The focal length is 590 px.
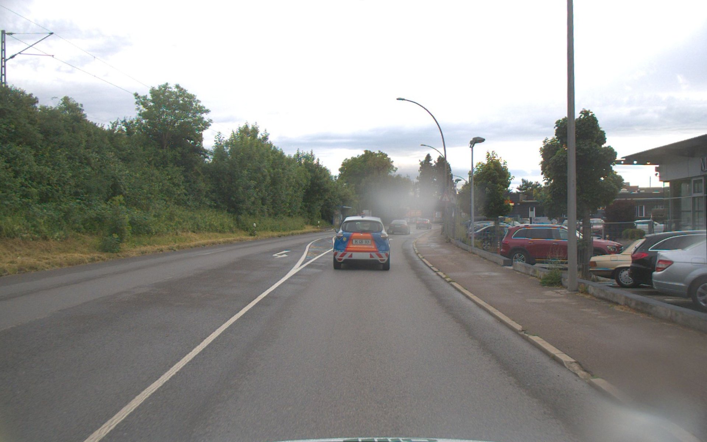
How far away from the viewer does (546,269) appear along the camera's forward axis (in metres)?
14.5

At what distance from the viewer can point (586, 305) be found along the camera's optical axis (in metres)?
10.0

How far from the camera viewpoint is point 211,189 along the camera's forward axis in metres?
41.4

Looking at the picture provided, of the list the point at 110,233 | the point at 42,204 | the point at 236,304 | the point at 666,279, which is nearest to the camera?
the point at 236,304

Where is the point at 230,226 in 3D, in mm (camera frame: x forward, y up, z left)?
(40167, -570, 8688)

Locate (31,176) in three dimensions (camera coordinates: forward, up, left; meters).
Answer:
(20.61, 1.35, 11.37)

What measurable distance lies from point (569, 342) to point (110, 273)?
38.7ft

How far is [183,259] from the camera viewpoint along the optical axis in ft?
64.4

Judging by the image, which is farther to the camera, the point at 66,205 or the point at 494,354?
the point at 66,205

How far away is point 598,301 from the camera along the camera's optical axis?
10.3m

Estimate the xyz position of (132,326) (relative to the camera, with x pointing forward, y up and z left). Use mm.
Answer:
(7916, -1377, 3028)

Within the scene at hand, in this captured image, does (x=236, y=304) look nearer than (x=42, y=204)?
Yes

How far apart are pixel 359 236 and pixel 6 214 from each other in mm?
10746

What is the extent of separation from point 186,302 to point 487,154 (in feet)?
92.0

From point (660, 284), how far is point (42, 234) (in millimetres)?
17528

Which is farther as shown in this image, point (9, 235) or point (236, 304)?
point (9, 235)

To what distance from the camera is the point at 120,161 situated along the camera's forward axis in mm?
29130

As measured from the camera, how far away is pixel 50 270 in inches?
623

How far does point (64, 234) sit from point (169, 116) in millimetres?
16184

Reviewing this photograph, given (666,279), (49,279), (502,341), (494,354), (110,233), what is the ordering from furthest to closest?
(110,233), (49,279), (666,279), (502,341), (494,354)

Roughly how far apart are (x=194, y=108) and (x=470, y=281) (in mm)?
27717

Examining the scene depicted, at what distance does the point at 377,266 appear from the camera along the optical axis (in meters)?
18.6

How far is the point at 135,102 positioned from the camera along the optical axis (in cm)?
3671
